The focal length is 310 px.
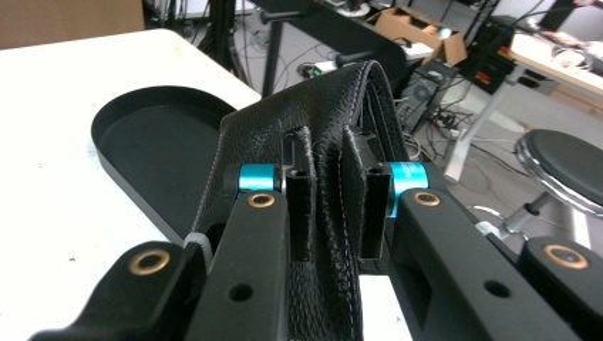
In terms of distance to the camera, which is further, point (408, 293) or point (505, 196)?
point (505, 196)

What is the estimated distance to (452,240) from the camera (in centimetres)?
6.3

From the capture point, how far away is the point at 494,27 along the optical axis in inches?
83.74

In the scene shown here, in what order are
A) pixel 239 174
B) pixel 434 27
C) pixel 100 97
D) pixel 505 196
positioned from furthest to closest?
pixel 434 27, pixel 505 196, pixel 100 97, pixel 239 174

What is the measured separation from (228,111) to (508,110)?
1.529 meters

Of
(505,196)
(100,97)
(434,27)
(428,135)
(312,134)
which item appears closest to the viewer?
(312,134)

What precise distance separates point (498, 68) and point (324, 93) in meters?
2.593

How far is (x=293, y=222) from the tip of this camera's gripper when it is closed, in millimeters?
26

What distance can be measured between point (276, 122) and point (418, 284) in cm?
9.3

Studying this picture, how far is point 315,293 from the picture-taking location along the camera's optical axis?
0.100 m

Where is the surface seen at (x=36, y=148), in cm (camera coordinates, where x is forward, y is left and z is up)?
(31.2, 27.0, 2.3)

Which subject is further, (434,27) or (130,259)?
(434,27)

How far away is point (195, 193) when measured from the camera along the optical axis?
31.4cm

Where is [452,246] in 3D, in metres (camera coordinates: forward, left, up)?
(0.061, -0.030, -0.015)

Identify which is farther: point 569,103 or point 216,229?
point 569,103

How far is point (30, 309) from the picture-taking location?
21.6 cm

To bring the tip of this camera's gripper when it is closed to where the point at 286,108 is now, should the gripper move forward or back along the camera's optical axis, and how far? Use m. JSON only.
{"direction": "forward", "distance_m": 0.030}

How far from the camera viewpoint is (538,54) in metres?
0.995

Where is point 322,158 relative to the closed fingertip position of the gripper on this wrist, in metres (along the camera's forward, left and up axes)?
(0.003, 0.001, 0.013)

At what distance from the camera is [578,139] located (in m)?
0.875

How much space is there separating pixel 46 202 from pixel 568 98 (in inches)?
69.95

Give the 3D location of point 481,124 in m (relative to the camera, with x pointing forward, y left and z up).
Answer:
(1.489, -0.879, 0.228)

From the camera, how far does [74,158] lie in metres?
0.313

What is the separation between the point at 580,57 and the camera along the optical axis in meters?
0.962

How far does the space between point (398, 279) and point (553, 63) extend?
1.230 meters

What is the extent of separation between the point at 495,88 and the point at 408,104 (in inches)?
45.99

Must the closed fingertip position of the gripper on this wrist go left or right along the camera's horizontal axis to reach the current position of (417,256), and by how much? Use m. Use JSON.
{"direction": "right", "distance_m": 0.017}
